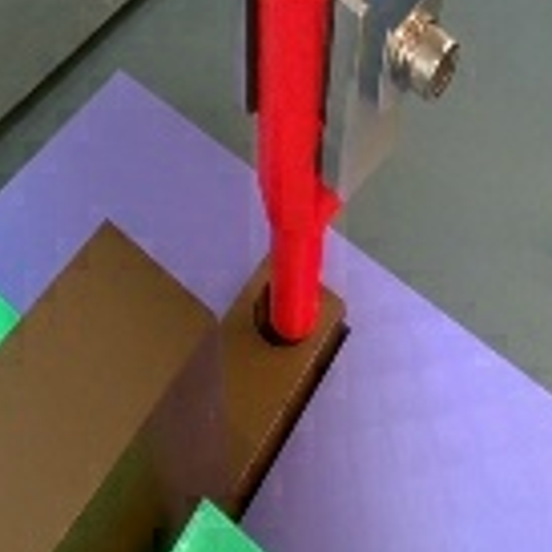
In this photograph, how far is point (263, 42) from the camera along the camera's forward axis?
0.445 feet

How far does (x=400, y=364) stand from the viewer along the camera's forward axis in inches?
8.18

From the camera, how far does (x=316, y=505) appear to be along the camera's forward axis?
0.612ft

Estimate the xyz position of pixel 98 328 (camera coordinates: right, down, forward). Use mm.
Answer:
(-33, 7, 117)

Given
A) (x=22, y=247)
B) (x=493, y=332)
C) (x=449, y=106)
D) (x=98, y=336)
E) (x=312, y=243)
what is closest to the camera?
(x=98, y=336)

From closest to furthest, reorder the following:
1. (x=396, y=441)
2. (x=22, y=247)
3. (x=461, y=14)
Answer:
1. (x=396, y=441)
2. (x=22, y=247)
3. (x=461, y=14)

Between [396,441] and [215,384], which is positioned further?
[396,441]

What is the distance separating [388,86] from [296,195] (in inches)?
1.52

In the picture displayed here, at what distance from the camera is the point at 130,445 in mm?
108

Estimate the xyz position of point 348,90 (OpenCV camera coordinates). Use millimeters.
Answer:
(14, -27, 121)

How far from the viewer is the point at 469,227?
0.992 ft

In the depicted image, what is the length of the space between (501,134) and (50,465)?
285mm

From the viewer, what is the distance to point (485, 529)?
0.184m

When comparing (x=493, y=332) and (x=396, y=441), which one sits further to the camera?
(x=493, y=332)

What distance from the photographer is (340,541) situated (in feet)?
0.598

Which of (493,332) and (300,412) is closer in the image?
(300,412)

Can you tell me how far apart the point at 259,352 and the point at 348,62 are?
95 millimetres

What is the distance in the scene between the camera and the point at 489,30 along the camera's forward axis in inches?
14.52

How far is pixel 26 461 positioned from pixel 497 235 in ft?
0.811

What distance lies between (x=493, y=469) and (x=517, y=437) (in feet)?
0.040

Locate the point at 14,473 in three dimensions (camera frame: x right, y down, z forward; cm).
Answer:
(-4.3, 2.4, 10.4)

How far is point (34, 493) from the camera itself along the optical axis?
103mm

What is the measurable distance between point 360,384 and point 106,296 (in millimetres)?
106
